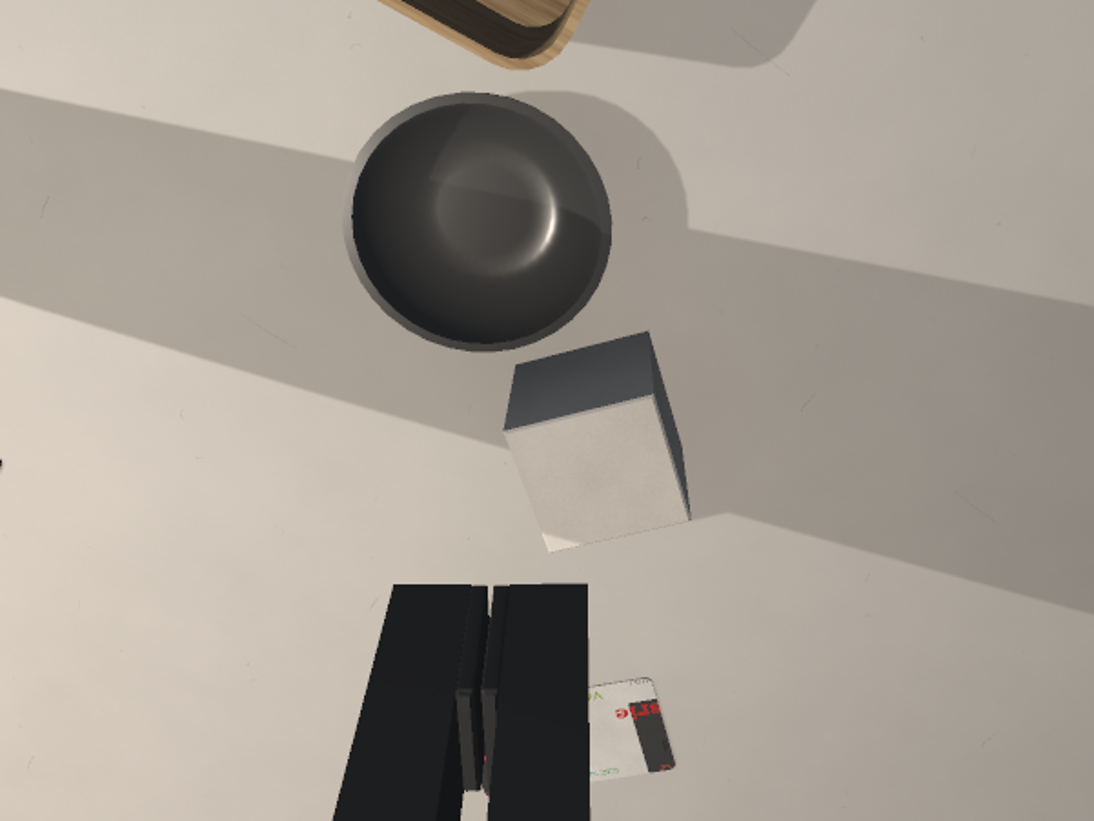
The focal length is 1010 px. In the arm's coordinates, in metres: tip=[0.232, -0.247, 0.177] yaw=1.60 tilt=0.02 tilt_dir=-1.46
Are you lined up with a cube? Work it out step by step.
Cube: pixel (597, 443)
Spot straight below the gripper: (565, 147)
Gap right in the image ≈ 0.010 m
Gap up in the image ≈ -0.083 m
Image right, in the arm's axes = (cos(yaw), sin(yaw)) = (cos(1.60), sin(1.60)) = (-0.029, 1.000)
Image up, in the arm's axes = (-sin(yaw), cos(yaw)) = (-1.000, -0.029)
Move = gap right × image right + gap up × image up = 0.010 × (-0.029, 1.000) + (-0.083) × (-1.000, -0.029) = (0.083, 0.012) m
Target = tip + move = (0.232, -0.247) + (0.083, 0.012) = (0.315, -0.235) m
Distance to move = √(0.083² + 0.012²) = 0.084 m
Lined up (within 0.02 m)? 0.084 ≥ 0.02, so no
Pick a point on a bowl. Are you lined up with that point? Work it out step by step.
Bowl: pixel (477, 222)
Spot straight below the gripper: (565, 147)
Gap right in the image ≈ -0.029 m
Gap up in the image ≈ -0.027 m
Image right, in the arm's axes = (cos(yaw), sin(yaw)) = (cos(1.60), sin(1.60)) = (-0.029, 1.000)
Image up, in the arm's axes = (-sin(yaw), cos(yaw)) = (-1.000, -0.029)
Move = gap right × image right + gap up × image up = -0.029 × (-0.029, 1.000) + (-0.027) × (-1.000, -0.029) = (0.028, -0.028) m
Target = tip + move = (0.232, -0.247) + (0.028, -0.028) = (0.260, -0.275) m
Distance to move = √(0.028² + (-0.028)²) = 0.040 m
Lined up (within 0.02 m)? 0.040 ≥ 0.02, so no
